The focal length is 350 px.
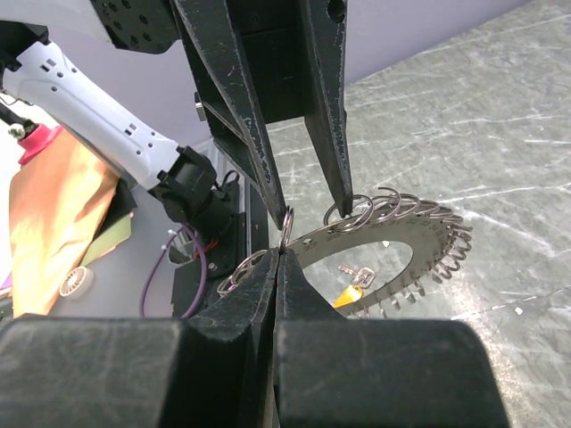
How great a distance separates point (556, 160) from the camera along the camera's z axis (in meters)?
0.404

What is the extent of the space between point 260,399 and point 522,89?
1.907 ft

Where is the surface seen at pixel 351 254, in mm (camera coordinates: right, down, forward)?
(76, 54, 445)

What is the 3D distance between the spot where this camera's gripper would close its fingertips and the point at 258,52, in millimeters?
97

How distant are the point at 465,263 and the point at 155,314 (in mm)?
428

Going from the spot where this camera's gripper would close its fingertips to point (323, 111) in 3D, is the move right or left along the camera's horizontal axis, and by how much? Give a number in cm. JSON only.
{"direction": "right", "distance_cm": 1.8}

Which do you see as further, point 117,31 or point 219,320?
point 117,31

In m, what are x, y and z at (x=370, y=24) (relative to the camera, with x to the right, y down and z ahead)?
(0.147, -0.351, 0.651)

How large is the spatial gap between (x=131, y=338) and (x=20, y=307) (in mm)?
798

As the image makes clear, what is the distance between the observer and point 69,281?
64.7 centimetres

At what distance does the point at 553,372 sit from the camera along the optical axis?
0.943 feet

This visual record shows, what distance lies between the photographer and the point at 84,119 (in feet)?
1.356

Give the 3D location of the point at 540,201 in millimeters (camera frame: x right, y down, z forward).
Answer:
(273, -12, 382)

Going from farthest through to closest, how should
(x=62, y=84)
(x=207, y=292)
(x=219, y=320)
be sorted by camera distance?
(x=207, y=292) > (x=62, y=84) > (x=219, y=320)

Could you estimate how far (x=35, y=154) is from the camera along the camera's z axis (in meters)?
1.204

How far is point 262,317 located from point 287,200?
48.7cm

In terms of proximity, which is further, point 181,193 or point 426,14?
point 426,14

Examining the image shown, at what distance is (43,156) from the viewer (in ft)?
2.861

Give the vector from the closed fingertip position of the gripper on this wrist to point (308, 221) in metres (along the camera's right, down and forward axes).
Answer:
(0.029, -0.005, 0.365)

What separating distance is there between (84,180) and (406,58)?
0.747 meters

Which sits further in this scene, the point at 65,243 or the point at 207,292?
the point at 65,243

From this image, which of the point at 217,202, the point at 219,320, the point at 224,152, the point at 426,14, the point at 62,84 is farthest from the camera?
the point at 426,14

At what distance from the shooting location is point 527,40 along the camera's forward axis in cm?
55.3

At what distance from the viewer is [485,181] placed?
1.402 ft

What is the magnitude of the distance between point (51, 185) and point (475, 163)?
882 millimetres

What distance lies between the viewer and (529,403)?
282 mm

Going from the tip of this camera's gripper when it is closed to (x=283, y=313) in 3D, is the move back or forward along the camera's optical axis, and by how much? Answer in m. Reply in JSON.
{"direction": "back", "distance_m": 0.069}
